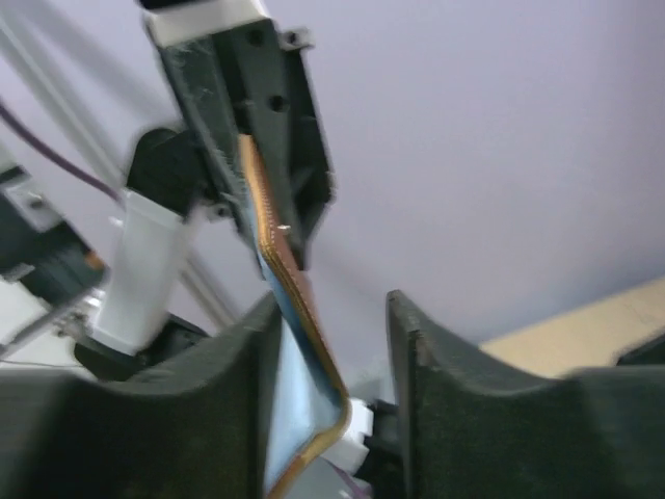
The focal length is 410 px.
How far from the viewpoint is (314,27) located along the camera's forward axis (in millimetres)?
554

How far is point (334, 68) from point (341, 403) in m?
0.54

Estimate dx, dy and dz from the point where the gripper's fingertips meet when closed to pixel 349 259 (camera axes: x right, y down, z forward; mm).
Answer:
(19, -8, 549)

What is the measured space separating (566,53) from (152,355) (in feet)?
2.08

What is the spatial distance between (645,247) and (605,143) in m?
0.19

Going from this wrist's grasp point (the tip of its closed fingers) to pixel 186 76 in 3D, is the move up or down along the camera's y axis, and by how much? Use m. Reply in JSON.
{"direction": "up", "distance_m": 0.101}

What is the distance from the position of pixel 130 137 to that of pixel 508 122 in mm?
571

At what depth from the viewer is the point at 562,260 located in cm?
66.1

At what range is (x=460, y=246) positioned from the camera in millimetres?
670

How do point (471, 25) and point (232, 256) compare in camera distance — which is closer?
point (471, 25)

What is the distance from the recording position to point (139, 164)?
30.2 cm

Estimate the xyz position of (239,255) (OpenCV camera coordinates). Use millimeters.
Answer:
(-174, 0, 712)

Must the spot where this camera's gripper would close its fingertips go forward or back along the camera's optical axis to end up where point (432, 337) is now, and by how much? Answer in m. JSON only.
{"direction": "back", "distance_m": 0.052}

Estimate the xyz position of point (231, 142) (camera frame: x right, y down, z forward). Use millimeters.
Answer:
(-51, -53, 193)

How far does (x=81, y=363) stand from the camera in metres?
0.40

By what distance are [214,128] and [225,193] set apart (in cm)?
4.1

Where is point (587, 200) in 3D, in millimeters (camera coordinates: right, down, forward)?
(380, -84, 618)

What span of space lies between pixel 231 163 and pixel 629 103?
60.5 centimetres

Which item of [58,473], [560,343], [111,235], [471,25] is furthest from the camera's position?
[111,235]

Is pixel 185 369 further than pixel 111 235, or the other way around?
pixel 111 235

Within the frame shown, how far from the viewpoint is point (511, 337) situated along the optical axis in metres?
0.68

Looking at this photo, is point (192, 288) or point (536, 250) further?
point (192, 288)

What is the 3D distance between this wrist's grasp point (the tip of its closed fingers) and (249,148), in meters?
0.08

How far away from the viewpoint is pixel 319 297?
73.7 centimetres

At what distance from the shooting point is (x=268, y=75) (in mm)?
193

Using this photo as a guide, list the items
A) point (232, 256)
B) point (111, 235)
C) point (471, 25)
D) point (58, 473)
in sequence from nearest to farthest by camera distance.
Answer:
point (58, 473) → point (471, 25) → point (232, 256) → point (111, 235)

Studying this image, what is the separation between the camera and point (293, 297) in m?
0.12
